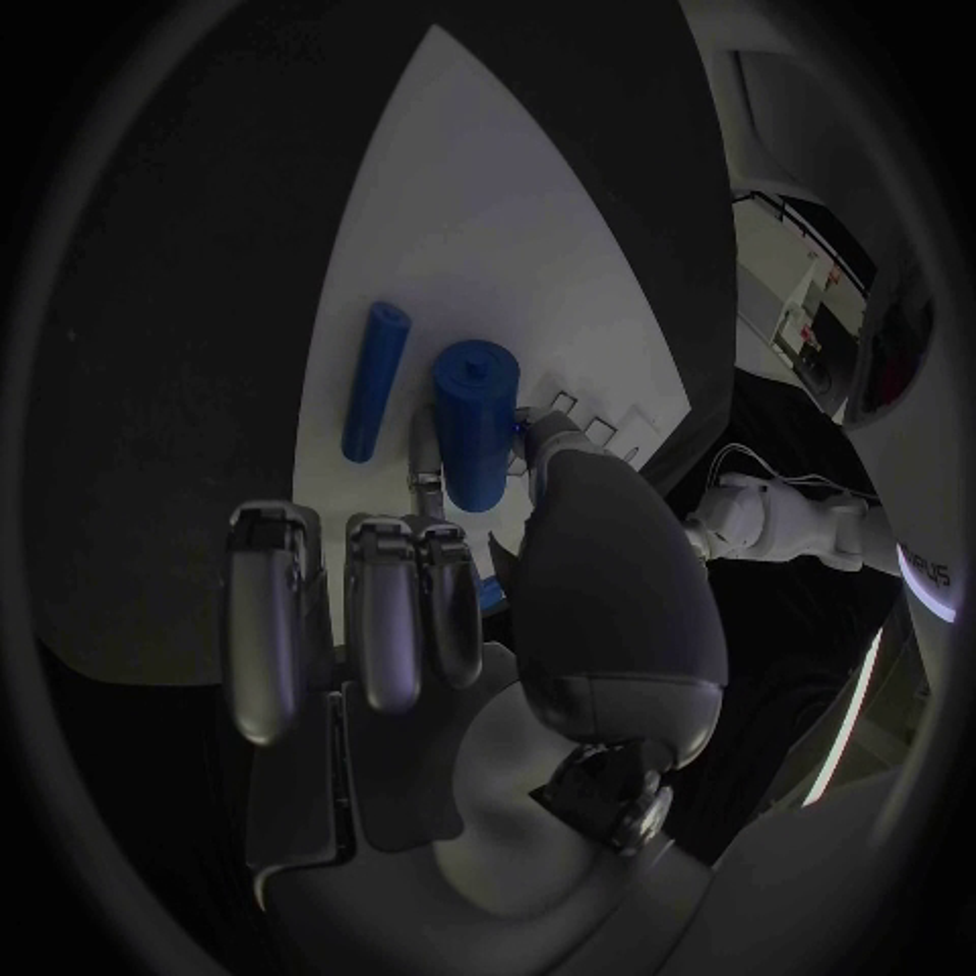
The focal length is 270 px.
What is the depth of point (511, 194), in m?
0.08
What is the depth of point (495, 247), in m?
0.09
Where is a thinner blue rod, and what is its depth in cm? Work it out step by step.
Position in the image: (373, 379)
Endpoints: (354, 462), (393, 305)
Apparent size = sqrt((393 - 354)^2 + (462 - 305)^2) = 162 px
True size: about 5.5 cm
Distance from the camera = focal length * true size / apparent size = 270 * 5.5 / 162 = 9.2 cm
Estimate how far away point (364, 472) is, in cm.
13.5
